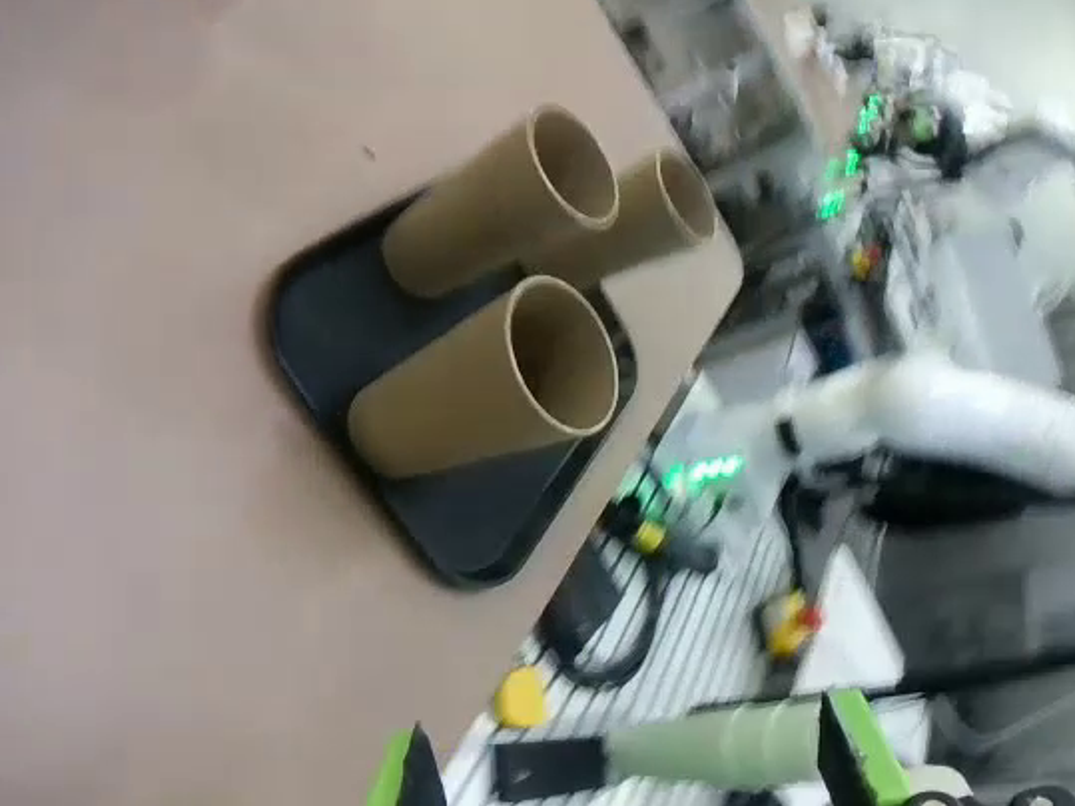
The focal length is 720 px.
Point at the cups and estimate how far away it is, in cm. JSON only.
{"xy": [489, 380], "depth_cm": 34.5}
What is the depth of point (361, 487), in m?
0.428
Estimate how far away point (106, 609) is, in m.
0.280
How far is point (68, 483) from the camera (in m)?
0.275
